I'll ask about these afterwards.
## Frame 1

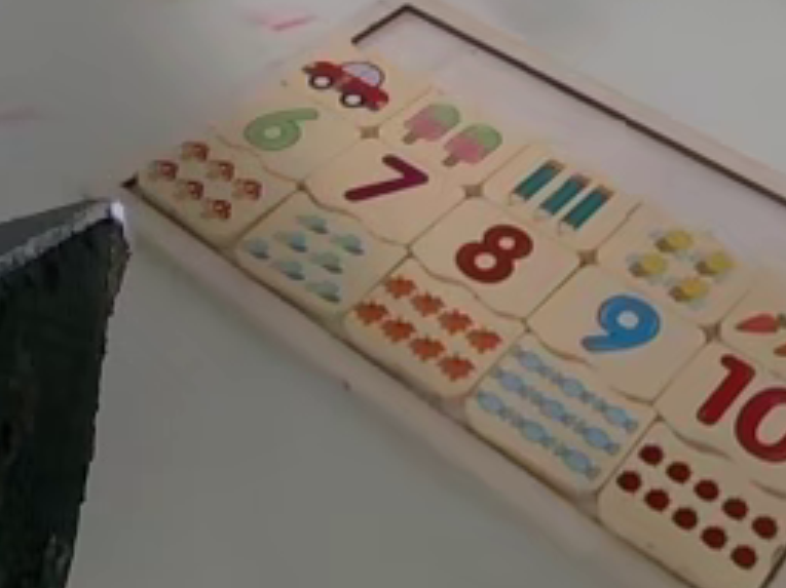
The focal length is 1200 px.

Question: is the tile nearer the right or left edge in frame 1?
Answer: Right.

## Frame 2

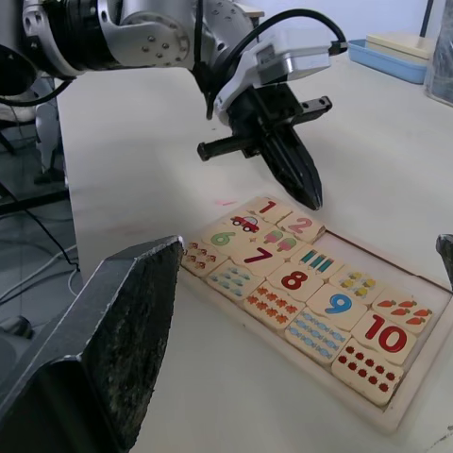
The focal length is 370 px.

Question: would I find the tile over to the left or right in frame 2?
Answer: Right.

